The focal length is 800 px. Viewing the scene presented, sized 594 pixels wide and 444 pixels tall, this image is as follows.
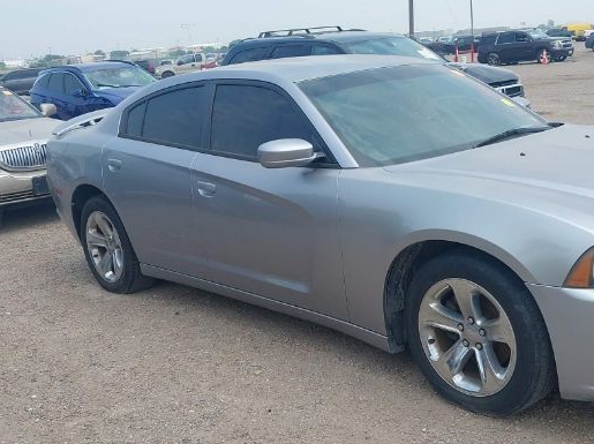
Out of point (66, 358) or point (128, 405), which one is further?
point (66, 358)

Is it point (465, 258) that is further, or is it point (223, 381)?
point (223, 381)

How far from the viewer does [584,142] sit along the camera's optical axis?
165 inches

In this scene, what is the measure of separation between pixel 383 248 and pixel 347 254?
25 centimetres

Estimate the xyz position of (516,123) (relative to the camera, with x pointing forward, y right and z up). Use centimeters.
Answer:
(463, 128, 58)

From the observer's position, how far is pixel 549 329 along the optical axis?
318cm

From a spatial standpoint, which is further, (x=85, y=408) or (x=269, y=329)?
(x=269, y=329)

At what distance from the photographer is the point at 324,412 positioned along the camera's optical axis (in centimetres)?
384

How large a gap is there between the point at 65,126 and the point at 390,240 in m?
4.45

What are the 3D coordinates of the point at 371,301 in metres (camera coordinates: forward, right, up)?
(3.90, 0.37, -0.39)

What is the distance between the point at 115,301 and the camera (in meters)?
5.89

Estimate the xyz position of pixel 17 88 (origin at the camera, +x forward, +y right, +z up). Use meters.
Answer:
(31.92, -10.67, 5.13)

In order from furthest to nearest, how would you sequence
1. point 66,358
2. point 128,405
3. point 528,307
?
point 66,358 → point 128,405 → point 528,307

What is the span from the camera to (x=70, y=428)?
400 centimetres

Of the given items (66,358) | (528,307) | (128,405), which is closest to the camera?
(528,307)

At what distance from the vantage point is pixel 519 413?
11.6 ft

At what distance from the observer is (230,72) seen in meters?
5.04

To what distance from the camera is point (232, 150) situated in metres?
4.76

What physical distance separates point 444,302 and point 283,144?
1.13m

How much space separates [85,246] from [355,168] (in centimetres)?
296

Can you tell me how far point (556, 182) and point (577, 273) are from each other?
558 mm

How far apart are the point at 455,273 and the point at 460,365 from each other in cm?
45

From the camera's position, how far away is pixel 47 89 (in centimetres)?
1456
